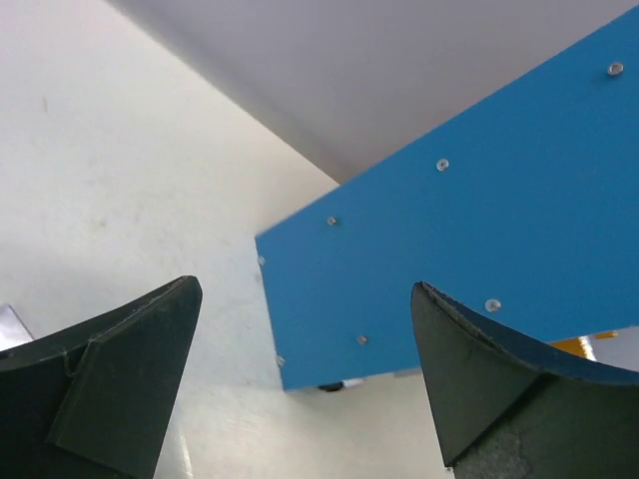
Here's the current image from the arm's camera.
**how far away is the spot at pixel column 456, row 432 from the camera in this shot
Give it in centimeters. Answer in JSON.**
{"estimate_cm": 10.1}

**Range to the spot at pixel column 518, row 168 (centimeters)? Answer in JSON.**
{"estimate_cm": 29.9}

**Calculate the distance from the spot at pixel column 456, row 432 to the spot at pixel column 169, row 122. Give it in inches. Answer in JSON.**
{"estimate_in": 19.3}

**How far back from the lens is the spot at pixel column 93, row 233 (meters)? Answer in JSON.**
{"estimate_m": 0.376}

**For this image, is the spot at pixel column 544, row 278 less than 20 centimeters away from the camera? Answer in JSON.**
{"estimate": false}

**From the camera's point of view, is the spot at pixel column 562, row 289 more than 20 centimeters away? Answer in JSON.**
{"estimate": true}

